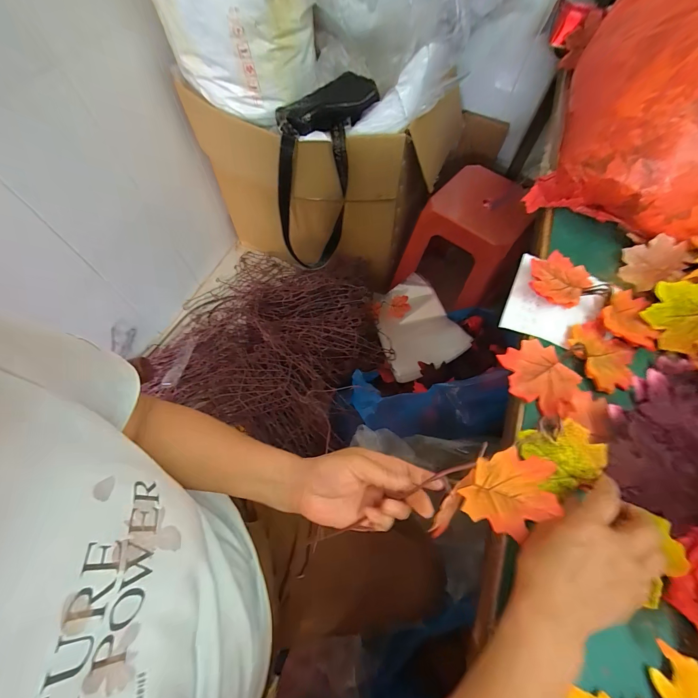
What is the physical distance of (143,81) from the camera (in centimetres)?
79.0

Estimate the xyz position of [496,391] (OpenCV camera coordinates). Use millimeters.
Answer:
(362, 104, 772)

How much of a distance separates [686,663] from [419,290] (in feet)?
3.232

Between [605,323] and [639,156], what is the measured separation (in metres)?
0.225

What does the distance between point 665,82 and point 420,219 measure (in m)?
0.623

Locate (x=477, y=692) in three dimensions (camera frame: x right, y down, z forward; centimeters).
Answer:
(9.3, 24.6, 22.9)

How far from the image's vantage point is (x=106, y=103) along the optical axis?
812mm

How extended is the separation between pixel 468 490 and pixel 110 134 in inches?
47.64

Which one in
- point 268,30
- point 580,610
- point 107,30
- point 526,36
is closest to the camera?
point 580,610

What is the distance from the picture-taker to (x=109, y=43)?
723mm

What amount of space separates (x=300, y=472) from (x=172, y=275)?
47.46 inches

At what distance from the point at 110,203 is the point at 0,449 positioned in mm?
1144

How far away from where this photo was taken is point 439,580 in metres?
0.497

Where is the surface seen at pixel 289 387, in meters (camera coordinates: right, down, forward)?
(-0.179, 0.117, 0.963)

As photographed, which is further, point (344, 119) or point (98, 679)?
point (344, 119)

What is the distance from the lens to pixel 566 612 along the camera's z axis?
0.806 feet

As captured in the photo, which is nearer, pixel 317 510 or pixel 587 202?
pixel 317 510

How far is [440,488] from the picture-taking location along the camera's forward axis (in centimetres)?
32.9

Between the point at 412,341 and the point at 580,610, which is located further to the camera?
the point at 412,341

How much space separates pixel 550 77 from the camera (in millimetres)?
824

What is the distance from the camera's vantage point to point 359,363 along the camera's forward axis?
0.964m

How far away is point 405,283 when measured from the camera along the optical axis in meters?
1.144

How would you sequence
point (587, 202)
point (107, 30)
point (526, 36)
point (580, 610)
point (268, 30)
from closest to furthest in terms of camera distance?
point (580, 610), point (587, 202), point (268, 30), point (107, 30), point (526, 36)
